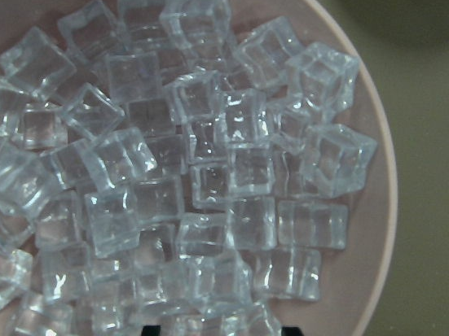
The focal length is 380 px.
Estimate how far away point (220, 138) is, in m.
0.18
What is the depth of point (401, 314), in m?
0.25
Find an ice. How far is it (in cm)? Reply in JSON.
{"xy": [315, 224], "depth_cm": 18.0}
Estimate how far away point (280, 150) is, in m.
0.18
